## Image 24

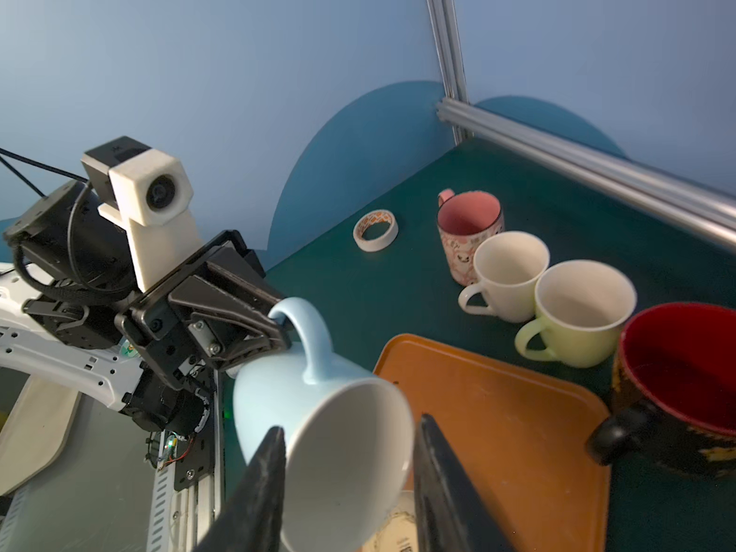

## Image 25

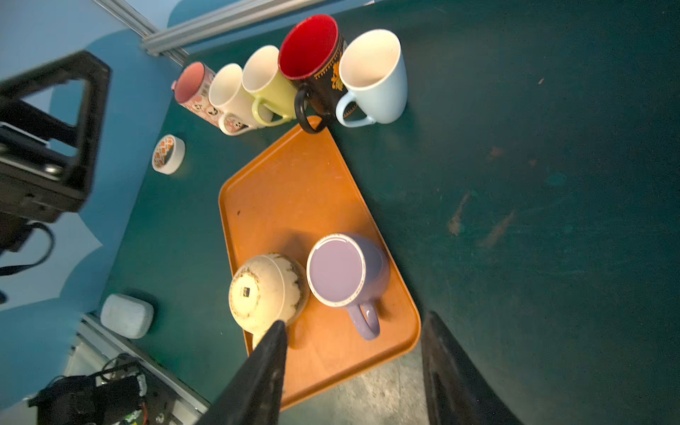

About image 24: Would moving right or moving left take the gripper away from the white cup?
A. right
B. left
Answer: B.
